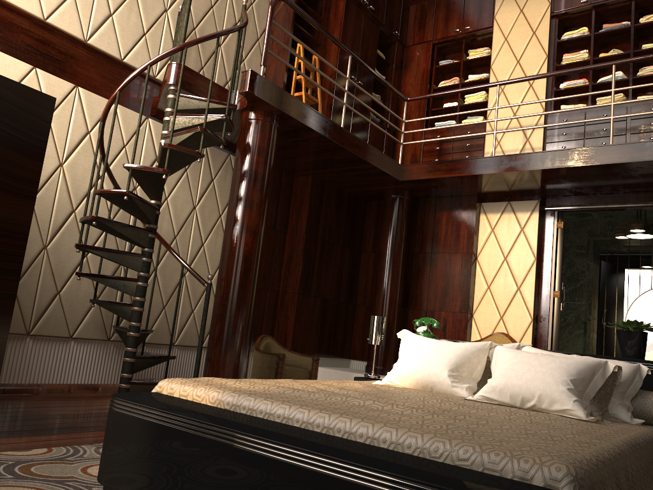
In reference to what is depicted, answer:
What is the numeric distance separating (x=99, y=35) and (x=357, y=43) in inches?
114

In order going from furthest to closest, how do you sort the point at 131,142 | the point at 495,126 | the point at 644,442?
the point at 495,126 > the point at 131,142 > the point at 644,442

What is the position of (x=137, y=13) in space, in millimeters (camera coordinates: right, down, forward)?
(-1481, -1810, 4428)

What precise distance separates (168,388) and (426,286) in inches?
168

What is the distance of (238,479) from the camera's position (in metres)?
1.43

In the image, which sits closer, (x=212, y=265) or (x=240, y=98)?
(x=240, y=98)

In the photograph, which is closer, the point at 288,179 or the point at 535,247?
the point at 535,247

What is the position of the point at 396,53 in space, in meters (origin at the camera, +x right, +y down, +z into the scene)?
(0.83, -2.28, 6.76)

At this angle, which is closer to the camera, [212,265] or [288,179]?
[212,265]

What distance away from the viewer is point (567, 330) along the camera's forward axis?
6.65 meters

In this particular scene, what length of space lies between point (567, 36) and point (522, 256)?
93.4 inches

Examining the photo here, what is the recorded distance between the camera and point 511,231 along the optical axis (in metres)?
5.64

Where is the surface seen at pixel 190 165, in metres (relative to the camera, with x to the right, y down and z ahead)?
(-1.17, -0.68, 4.85)

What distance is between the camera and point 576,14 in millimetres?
5833

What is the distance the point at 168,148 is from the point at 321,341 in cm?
301

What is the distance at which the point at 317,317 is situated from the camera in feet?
19.2

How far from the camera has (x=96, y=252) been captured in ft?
12.1

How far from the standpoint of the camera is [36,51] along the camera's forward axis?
3.89 m

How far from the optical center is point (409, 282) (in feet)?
20.0

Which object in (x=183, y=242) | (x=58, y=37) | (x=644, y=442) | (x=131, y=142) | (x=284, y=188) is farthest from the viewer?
(x=284, y=188)

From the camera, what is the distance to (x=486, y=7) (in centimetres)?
637

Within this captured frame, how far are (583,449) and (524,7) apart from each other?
5657 mm

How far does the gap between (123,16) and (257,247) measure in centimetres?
206
